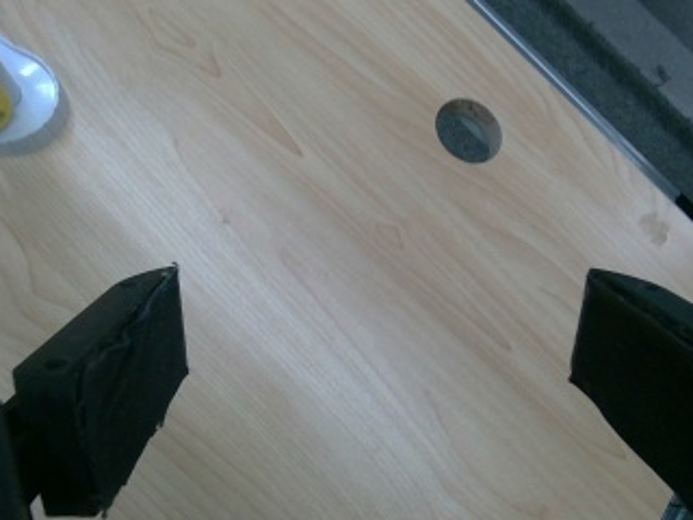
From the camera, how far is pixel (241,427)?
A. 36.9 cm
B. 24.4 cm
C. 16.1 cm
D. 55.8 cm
B. 24.4 cm
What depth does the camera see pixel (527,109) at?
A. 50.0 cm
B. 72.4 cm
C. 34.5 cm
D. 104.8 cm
C. 34.5 cm
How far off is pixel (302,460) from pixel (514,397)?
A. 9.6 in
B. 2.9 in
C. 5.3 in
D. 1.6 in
C. 5.3 in
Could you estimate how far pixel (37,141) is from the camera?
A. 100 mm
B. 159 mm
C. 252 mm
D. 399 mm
C. 252 mm
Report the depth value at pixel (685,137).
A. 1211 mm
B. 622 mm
A. 1211 mm
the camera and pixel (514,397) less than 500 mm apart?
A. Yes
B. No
A. Yes
